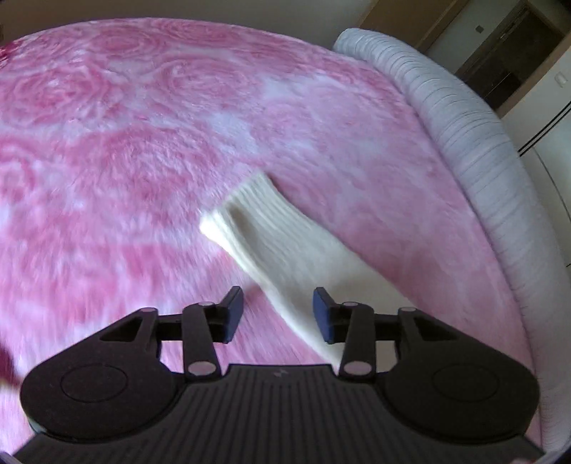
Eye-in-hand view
* **measured distance point (467,236) to the pale ribbed bolster located at (474,142):** 211 millimetres
* **the pale ribbed bolster located at (474,142) depth value:** 422 millimetres
* **the ribbed cuff located at (257,217) camera depth:** 200 millimetres
* **depth at point (288,12):** 918 millimetres
* **the ribbed cuff located at (257,217) distance from point (353,245):** 102 millimetres
* **sensor-to-point (353,245) distance:** 246 millimetres
* **true distance point (178,142) to point (166,154):** 19 millimetres
